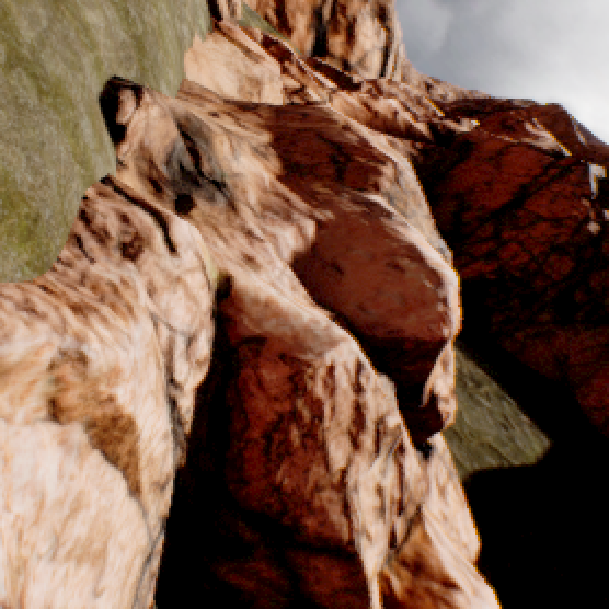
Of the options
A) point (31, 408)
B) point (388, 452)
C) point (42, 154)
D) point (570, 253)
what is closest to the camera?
point (31, 408)

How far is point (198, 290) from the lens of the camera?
12606 mm

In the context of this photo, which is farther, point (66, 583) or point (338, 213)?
point (338, 213)

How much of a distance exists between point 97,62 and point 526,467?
2070 cm

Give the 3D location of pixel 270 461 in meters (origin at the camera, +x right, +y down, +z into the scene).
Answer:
(-0.71, 2.65, 13.14)

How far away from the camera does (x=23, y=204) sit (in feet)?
30.5

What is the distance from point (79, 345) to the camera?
8.39 meters

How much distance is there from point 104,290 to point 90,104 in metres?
4.64

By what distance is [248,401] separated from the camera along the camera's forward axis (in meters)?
13.1

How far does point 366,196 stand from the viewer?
63.0ft

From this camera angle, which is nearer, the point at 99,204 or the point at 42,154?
the point at 42,154

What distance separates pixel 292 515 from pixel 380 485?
2547 mm

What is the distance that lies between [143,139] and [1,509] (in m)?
9.24

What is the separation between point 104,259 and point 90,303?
1.52 meters

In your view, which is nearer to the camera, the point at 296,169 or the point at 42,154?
the point at 42,154

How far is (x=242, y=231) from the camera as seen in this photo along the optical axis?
15.8m

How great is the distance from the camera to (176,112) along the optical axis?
16.3 m

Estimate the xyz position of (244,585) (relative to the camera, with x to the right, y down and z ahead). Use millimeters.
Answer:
(-1245, 5002, 13967)

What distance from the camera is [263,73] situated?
1139 inches

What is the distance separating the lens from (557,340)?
36835 mm

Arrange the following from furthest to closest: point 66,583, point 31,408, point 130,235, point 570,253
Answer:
1. point 570,253
2. point 130,235
3. point 66,583
4. point 31,408

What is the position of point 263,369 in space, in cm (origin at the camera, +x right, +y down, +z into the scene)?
(-80, 108, 1307)

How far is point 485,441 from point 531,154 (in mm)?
20201
